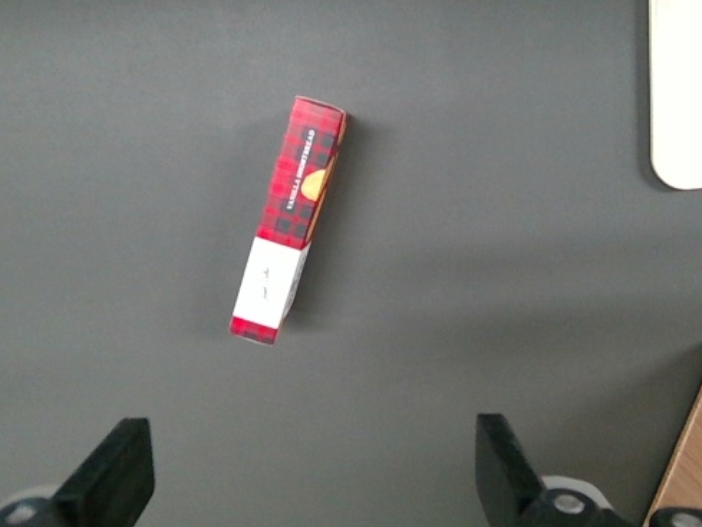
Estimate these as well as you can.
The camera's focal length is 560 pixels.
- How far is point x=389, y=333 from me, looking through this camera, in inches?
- About 23.0 inches
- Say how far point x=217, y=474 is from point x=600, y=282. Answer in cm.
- About 46.2 centimeters
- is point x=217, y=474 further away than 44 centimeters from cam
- Yes
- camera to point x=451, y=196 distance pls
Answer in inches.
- About 21.6 inches
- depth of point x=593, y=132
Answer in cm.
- About 52.8 centimeters
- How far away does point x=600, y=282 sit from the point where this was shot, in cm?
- About 56.0 centimeters
